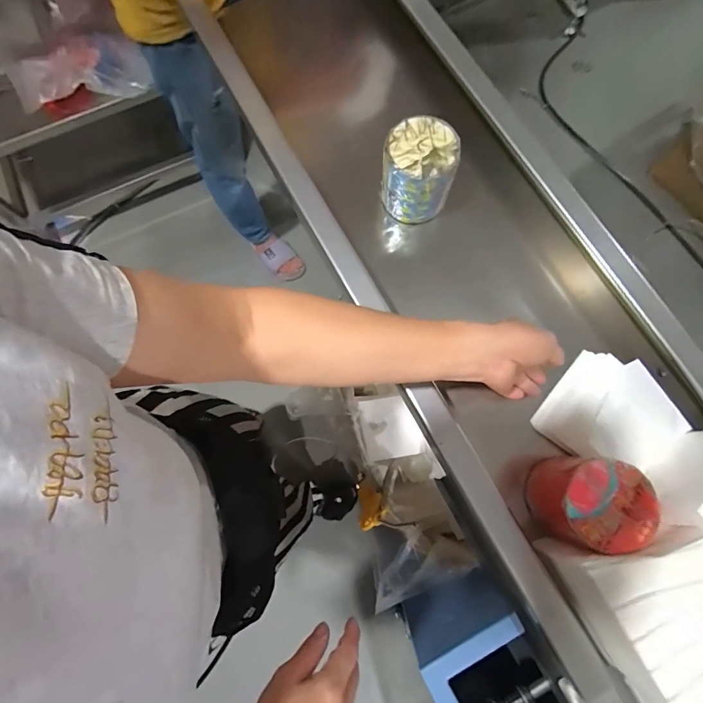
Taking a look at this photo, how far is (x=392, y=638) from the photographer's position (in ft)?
3.86

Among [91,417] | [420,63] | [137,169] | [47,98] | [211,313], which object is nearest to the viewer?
[91,417]

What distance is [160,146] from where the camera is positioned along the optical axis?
4.569 feet

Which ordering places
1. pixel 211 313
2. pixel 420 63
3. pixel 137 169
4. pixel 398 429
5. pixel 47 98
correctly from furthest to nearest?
pixel 137 169, pixel 47 98, pixel 420 63, pixel 398 429, pixel 211 313

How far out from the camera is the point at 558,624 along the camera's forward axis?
0.39m

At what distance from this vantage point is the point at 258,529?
455 mm

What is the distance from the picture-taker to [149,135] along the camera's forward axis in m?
1.33

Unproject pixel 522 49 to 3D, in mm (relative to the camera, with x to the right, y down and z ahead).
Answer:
(758, -1339, 1782)

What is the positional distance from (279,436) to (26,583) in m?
1.17

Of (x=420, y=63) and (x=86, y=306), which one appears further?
(x=420, y=63)

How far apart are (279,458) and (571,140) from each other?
60.95 inches

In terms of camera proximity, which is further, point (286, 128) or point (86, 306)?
point (286, 128)

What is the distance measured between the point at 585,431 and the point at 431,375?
0.653 feet

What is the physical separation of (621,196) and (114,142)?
1.77 meters

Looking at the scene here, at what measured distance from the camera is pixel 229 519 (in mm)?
447

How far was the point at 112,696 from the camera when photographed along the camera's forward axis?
190 mm

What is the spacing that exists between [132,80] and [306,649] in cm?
141.3

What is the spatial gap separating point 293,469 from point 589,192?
1474 mm

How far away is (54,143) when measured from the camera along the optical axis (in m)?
1.22

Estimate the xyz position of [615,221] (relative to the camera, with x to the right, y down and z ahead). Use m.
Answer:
(0.999, -0.491, 1.520)

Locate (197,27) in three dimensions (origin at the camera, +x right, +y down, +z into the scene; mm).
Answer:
(-249, -524, 650)

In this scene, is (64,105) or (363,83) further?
(64,105)

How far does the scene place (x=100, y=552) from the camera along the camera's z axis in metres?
0.19
